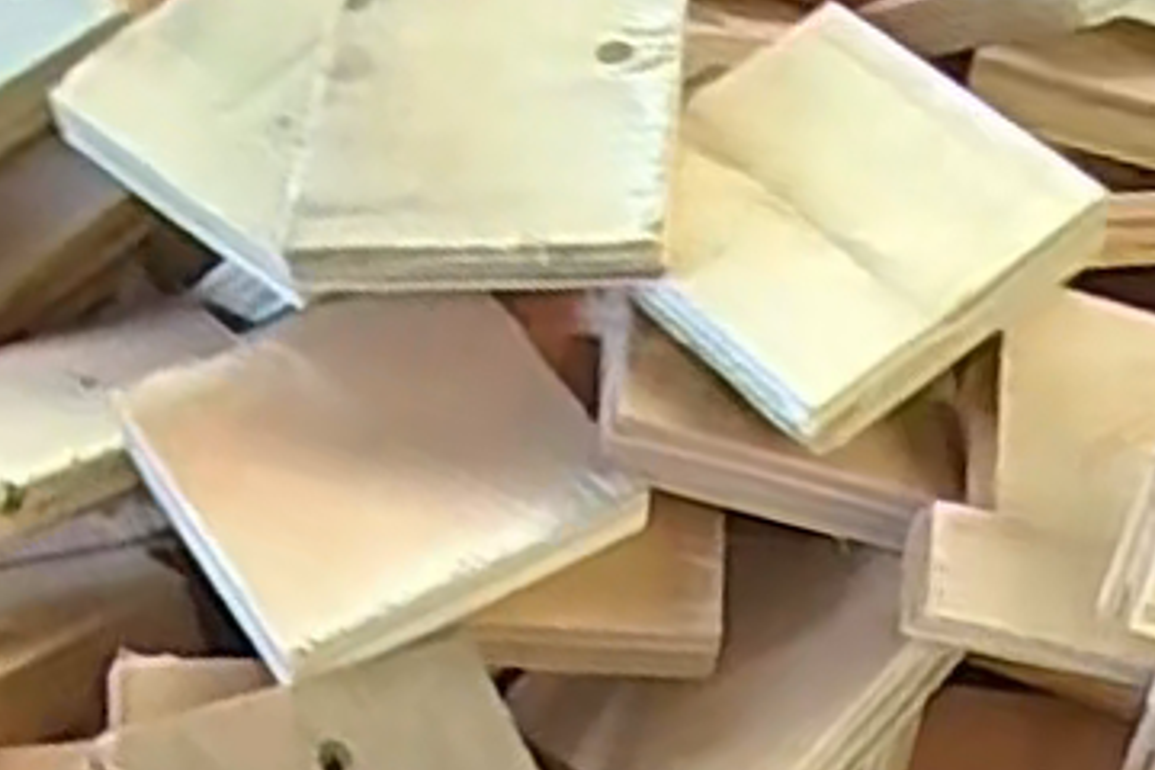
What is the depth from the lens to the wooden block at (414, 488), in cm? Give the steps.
Edges: (193, 557), (555, 372)
Real size across the view ≈ 9.1 cm
Apparent size = √((555 − 193)² + (557 − 372)²) = 407 px
Focal length ≈ 1960 px
Depth = focal length × real size ÷ apparent size = 1960 × 9.1 ÷ 407 = 43.8 cm
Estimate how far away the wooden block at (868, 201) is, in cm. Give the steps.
Edges: (691, 95), (977, 345)
Real size across the view ≈ 8.6 cm
Apparent size = √((977 − 691)² + (345 − 95)²) = 380 px
Depth = focal length × real size ÷ apparent size = 1960 × 8.6 ÷ 380 = 44.4 cm
